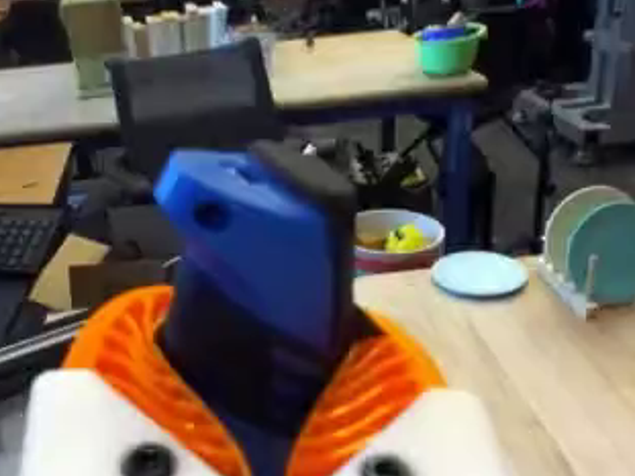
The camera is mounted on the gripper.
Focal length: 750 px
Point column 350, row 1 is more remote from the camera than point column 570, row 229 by 4.26 m.
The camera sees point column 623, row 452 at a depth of 0.66 m.
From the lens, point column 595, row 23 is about 4.09 m away.
